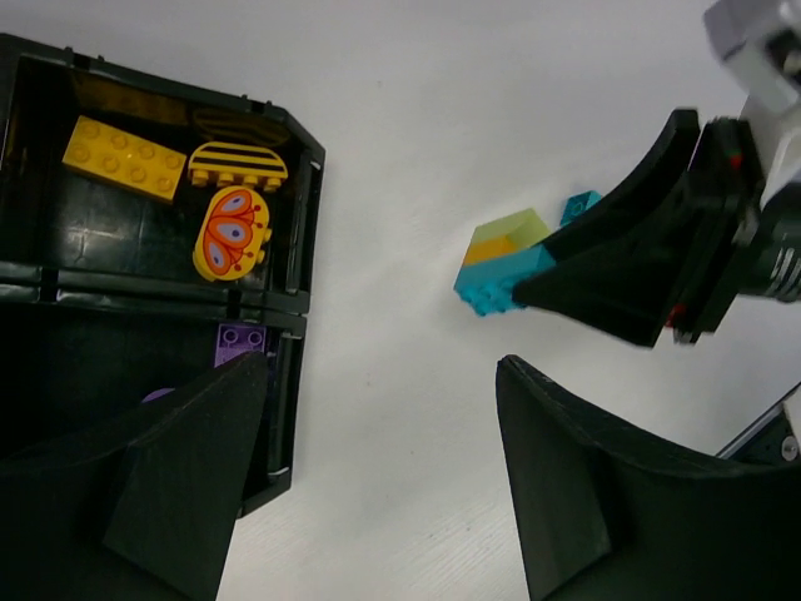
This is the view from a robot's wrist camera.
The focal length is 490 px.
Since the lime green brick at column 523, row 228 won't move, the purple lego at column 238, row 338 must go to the right in the image to meet it.
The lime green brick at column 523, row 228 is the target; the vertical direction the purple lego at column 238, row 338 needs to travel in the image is up.
